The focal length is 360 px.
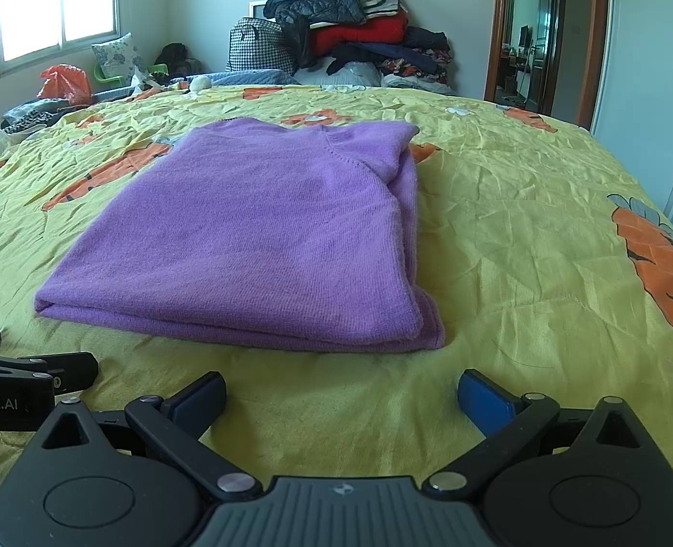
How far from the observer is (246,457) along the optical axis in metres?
0.117

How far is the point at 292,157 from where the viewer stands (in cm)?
27.4

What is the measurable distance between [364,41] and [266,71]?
3.506 feet

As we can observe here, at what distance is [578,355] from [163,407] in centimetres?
17.8

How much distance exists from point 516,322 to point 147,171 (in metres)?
0.286

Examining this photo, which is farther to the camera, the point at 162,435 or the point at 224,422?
the point at 224,422

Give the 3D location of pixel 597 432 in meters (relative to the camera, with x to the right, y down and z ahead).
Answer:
(0.060, 0.036, 0.060)

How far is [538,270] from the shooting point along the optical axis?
0.654ft

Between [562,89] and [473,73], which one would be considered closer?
[473,73]

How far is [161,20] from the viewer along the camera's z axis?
229.8 cm

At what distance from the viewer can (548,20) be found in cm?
281.8

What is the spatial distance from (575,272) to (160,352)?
24.8 cm

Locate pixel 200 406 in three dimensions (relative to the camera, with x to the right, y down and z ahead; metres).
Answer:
(-0.043, 0.041, 0.101)

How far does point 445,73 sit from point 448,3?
22.31 inches

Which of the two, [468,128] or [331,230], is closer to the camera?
[331,230]

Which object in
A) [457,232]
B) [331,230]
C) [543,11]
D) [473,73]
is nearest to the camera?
[331,230]

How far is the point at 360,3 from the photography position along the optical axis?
1.611 m

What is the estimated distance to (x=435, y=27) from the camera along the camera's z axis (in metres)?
1.915

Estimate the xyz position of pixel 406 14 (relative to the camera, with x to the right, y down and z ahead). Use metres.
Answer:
(0.410, -1.581, 1.747)

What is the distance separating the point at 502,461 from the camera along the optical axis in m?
0.058

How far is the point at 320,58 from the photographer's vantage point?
190.4 cm

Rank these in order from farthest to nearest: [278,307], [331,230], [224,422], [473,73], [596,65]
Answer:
[473,73]
[596,65]
[331,230]
[278,307]
[224,422]

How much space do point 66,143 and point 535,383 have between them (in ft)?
2.532
